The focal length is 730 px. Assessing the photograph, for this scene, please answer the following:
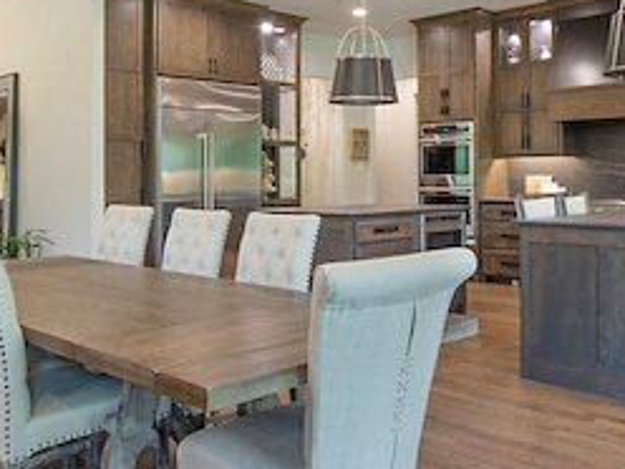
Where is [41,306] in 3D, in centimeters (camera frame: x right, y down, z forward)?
(-89, 23, 249)

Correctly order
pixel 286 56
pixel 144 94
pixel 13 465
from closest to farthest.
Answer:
1. pixel 13 465
2. pixel 144 94
3. pixel 286 56

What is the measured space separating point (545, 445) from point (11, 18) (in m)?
5.98

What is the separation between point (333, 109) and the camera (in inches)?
356

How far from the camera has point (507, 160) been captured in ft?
24.3

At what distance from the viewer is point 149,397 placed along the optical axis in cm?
218

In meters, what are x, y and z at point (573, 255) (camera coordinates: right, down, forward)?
(1.32, 0.10, 3.61)

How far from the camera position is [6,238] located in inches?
250

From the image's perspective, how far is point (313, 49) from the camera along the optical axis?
348 inches

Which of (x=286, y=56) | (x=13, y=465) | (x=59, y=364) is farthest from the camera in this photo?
(x=286, y=56)

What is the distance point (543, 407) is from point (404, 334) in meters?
2.11

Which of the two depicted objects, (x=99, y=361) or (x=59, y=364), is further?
(x=59, y=364)

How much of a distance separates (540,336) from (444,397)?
0.61 m

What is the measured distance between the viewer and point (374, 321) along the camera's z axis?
1.53 metres

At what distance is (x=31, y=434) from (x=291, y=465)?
0.82 m

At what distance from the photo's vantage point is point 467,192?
24.0ft

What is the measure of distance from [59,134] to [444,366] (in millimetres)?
3741

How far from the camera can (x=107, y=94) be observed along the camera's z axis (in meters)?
5.85

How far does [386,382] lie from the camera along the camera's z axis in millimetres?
1633

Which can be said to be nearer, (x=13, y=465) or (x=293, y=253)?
(x=13, y=465)

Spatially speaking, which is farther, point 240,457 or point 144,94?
point 144,94

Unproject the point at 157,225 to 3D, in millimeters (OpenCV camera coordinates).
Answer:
(-1266, -92, 6098)

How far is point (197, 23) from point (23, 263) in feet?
10.9
